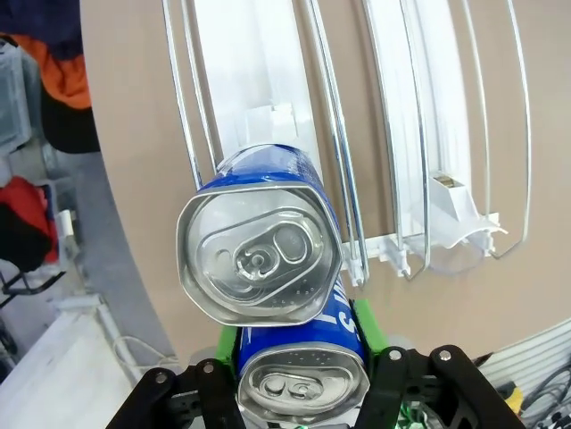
The camera is separated from the surface at (x=297, y=217) by 0.09 meters.
From the camera's viewpoint, the closer of the surface at (x=84, y=201) and the surface at (x=456, y=174) is the surface at (x=456, y=174).
The camera's distance to the surface at (x=126, y=361) comes out to 1.39 meters.
